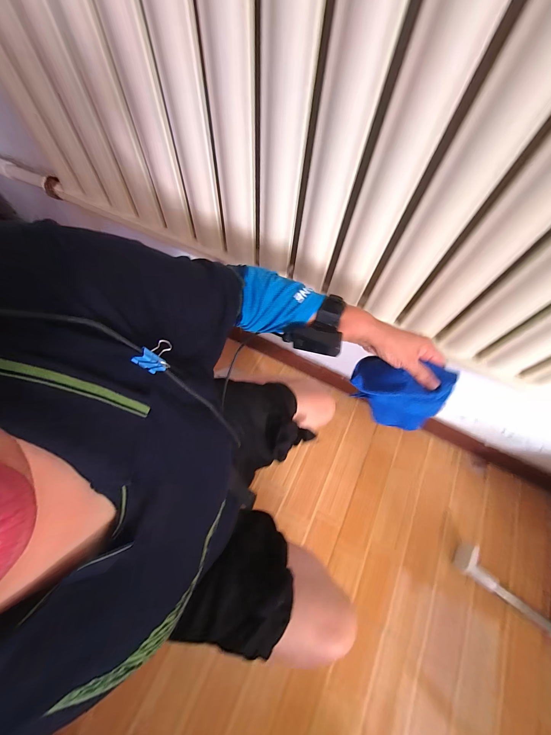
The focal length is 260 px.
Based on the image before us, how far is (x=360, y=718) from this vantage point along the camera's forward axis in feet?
2.074

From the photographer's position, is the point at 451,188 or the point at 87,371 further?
the point at 451,188

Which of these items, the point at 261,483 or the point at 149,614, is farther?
the point at 261,483

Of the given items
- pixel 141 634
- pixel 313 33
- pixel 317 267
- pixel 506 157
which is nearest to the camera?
pixel 141 634

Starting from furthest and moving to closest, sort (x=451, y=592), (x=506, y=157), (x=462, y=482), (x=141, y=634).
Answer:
(x=462, y=482)
(x=451, y=592)
(x=506, y=157)
(x=141, y=634)

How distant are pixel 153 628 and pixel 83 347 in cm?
25.8

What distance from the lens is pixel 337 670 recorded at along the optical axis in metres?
0.695

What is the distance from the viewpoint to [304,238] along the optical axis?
0.523 metres

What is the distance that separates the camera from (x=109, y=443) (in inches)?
7.52

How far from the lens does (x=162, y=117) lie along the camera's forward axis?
1.529 feet

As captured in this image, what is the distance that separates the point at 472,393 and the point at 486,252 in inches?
21.07

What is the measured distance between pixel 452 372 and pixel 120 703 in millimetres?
1063

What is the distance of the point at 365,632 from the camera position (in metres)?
0.706

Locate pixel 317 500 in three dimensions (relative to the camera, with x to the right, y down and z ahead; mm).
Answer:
(133, 424, 842)

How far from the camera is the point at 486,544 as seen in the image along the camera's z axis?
816mm

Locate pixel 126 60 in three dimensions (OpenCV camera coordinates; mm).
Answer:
(-232, -479, 413)

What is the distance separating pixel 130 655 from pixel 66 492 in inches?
6.66

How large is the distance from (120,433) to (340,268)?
1.524ft

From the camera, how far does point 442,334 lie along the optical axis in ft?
1.721

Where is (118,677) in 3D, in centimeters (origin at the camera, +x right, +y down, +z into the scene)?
(-13.1, 25.9, 22.1)

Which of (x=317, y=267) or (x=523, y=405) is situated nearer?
(x=317, y=267)

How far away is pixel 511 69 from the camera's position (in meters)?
0.254

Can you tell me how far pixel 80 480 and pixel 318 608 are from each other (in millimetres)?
443
